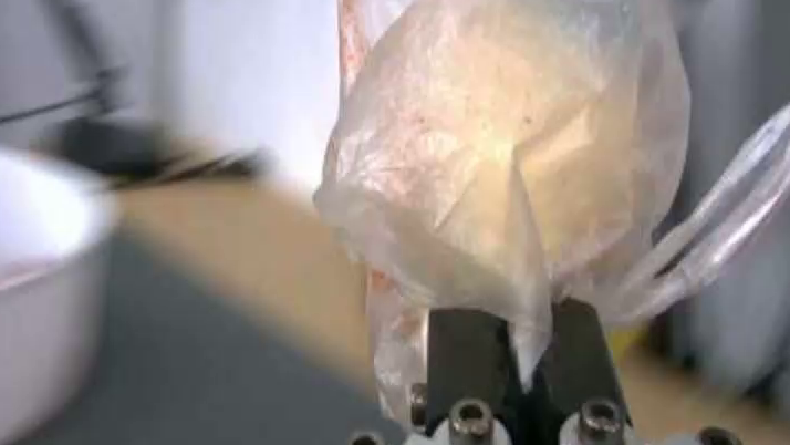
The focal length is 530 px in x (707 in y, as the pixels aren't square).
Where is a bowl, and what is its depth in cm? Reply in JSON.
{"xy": [17, 225], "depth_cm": 42.0}
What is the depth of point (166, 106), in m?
0.89
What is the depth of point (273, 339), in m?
0.48
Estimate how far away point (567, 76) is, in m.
0.12
